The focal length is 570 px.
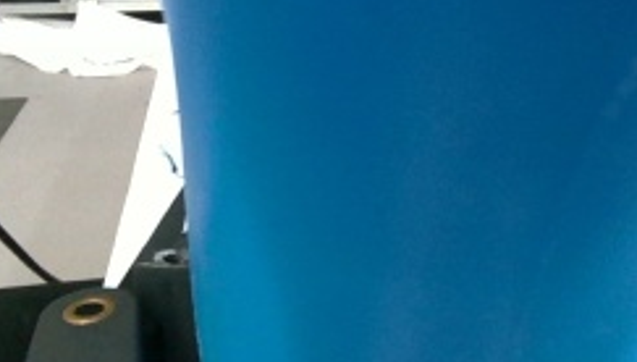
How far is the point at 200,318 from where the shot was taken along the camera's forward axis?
2.67 inches

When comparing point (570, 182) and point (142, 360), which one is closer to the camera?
point (570, 182)

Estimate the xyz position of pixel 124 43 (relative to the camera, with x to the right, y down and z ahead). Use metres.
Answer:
(-0.586, -0.416, 1.715)

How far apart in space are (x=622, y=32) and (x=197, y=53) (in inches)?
1.24

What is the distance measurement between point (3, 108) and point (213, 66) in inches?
69.21

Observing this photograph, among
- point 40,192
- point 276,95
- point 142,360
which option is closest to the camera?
point 276,95

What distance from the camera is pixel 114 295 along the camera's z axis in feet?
0.26

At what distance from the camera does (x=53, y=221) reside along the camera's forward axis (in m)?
1.22

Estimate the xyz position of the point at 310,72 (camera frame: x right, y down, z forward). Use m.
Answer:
(-0.001, -0.008, 0.042)

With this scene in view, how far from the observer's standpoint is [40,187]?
4.281ft

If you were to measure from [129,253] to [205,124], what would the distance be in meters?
0.21

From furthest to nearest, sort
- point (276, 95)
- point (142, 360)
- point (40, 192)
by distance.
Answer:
point (40, 192)
point (142, 360)
point (276, 95)

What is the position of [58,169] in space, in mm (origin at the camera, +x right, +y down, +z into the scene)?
(-621, -28, 1360)

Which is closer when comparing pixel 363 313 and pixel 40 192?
pixel 363 313

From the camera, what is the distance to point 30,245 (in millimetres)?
1168

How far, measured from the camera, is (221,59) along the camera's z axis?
0.04m

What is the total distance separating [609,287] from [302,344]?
2.9 centimetres

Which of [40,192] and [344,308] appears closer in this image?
[344,308]

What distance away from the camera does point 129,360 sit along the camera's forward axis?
0.220ft

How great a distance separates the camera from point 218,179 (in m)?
0.05

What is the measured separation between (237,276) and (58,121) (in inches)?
63.52

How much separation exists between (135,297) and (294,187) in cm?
4.3

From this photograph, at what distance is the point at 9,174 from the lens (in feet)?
4.42
